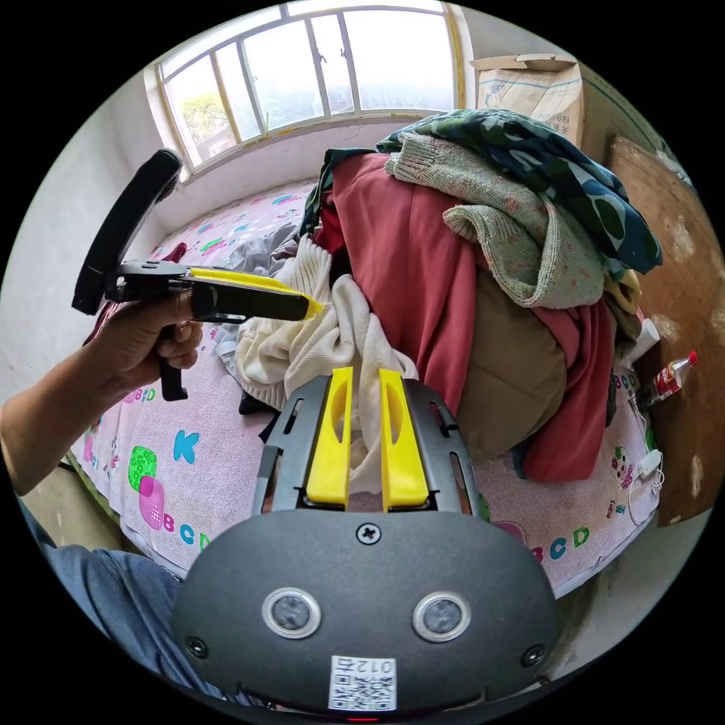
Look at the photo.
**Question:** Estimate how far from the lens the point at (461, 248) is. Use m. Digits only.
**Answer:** 0.212

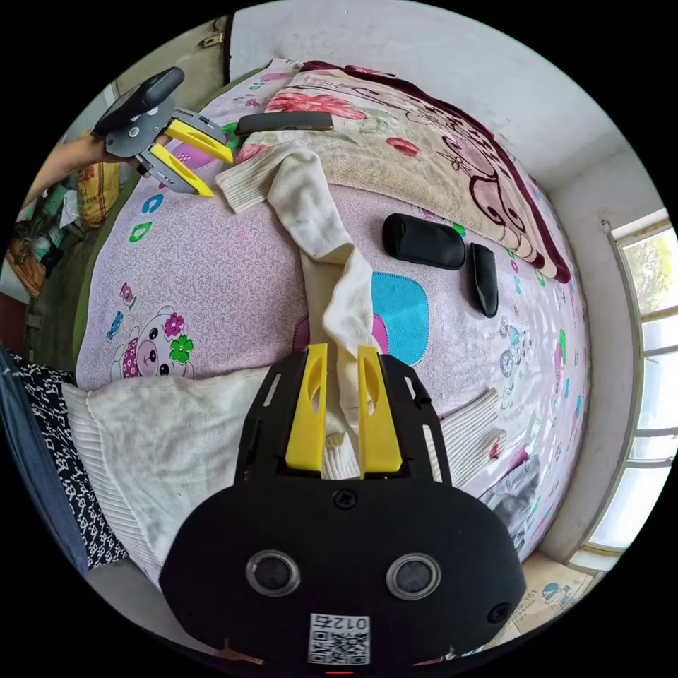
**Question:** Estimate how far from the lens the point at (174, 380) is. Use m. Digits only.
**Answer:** 0.230

